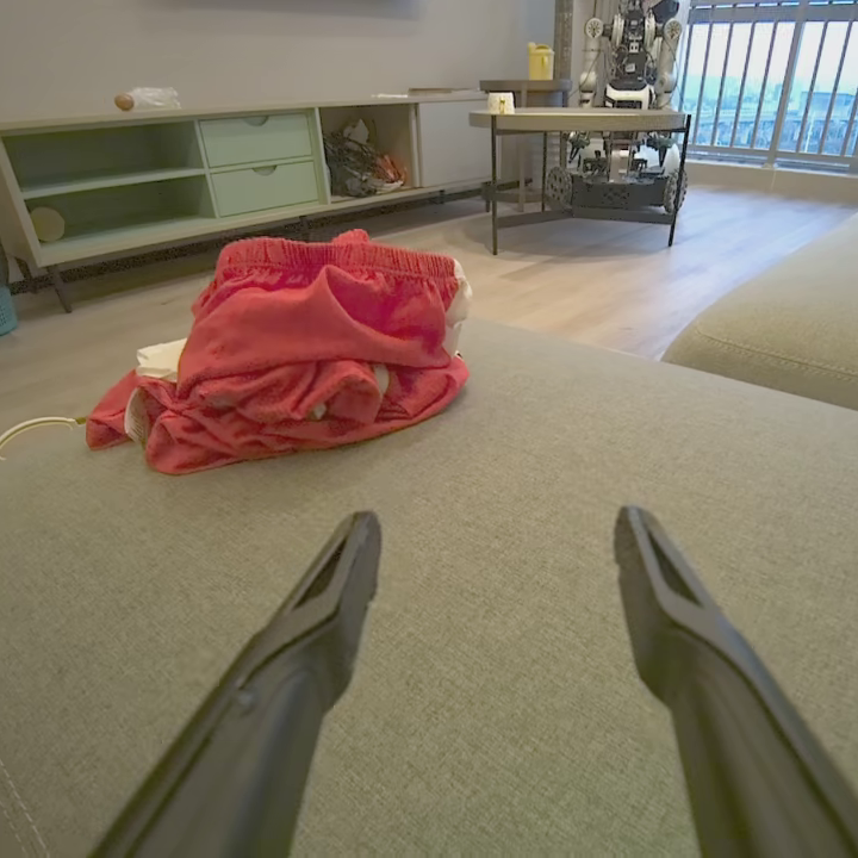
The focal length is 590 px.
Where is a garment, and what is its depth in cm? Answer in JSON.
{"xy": [319, 365], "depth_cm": 32.6}
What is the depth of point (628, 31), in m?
2.529
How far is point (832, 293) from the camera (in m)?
0.653
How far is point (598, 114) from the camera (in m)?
2.025
